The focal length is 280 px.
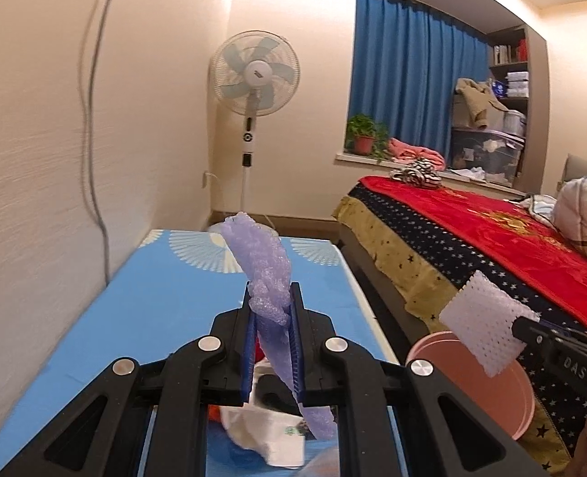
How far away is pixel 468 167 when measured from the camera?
214.1cm

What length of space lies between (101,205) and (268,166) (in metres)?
1.302

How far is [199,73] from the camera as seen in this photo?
0.937 m

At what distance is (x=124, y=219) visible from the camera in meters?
0.489

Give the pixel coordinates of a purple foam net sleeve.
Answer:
[263, 263]

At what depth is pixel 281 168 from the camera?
1642 millimetres

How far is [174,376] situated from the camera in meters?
0.060

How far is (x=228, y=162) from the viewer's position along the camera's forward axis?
5.204 feet

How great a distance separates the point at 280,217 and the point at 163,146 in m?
1.116

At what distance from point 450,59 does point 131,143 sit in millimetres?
2881

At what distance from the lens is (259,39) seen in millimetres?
1056

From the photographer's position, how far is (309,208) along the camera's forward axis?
69.67 inches

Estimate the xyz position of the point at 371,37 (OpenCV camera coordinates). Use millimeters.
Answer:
(717, -1727, 1914)

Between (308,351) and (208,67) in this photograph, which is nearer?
(308,351)

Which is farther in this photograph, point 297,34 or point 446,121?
point 446,121

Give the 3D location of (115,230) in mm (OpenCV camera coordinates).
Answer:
(-337, -12, 457)

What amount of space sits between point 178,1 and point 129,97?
0.385 metres

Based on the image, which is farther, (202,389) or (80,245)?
(80,245)
